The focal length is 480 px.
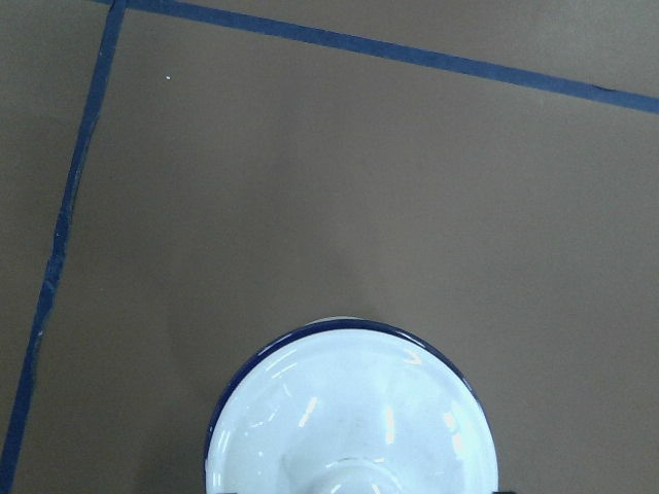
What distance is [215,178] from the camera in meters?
0.288

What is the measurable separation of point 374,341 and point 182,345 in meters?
0.149

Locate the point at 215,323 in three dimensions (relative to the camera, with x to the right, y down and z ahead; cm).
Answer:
(-6.7, 4.4, 28.3)

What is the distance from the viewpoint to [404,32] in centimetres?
29.3

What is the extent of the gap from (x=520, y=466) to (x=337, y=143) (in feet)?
0.719

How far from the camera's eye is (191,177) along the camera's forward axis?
288mm

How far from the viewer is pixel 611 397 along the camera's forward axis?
0.281 meters

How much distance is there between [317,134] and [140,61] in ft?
0.386

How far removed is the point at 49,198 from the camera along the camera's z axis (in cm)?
28.7

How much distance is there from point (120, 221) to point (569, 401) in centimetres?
28.7

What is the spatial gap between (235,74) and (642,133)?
0.820ft

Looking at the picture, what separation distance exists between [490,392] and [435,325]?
0.166ft

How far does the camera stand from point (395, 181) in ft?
0.944

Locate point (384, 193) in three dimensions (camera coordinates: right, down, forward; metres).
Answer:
(0.033, -0.033, 0.287)

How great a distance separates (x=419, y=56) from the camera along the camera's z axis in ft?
0.957

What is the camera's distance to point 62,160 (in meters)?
0.288

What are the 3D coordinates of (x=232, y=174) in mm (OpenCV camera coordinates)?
(-59, -45, 288)

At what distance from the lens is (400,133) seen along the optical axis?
289 millimetres
